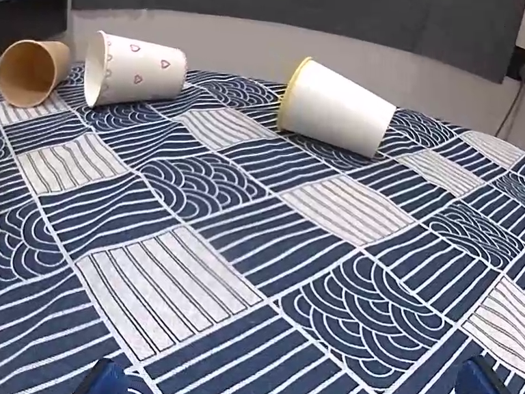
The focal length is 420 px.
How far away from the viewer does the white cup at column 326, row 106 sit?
34 cm

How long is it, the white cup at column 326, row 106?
9 cm

